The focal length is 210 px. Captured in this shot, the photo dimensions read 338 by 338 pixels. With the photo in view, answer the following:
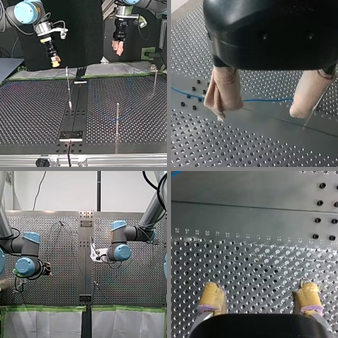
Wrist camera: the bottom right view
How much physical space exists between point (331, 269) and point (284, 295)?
0.10 metres

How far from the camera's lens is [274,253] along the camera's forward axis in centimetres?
40.2

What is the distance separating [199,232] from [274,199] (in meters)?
0.16

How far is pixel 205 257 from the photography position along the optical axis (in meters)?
0.42

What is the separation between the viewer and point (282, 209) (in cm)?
39.1

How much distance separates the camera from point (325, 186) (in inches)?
14.73

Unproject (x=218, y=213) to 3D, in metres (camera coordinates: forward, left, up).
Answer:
(0.403, 0.068, 0.077)

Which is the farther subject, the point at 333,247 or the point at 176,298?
the point at 176,298

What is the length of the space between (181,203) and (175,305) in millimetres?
206

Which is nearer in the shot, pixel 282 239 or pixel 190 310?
pixel 282 239

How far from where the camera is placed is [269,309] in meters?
0.42

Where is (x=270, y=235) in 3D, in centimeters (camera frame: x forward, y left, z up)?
(39.8, -3.0, 3.6)

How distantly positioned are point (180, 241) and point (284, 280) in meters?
0.22

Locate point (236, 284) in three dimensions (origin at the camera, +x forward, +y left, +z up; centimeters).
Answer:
(41.9, 3.7, -5.9)

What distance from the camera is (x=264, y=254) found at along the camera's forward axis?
15.93 inches

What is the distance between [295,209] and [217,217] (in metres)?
0.15

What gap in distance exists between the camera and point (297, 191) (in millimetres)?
382

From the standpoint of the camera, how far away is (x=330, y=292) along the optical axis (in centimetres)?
40.3

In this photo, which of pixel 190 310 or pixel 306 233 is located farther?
pixel 190 310

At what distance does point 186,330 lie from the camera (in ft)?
1.46

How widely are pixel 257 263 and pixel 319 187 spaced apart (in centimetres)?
17.9
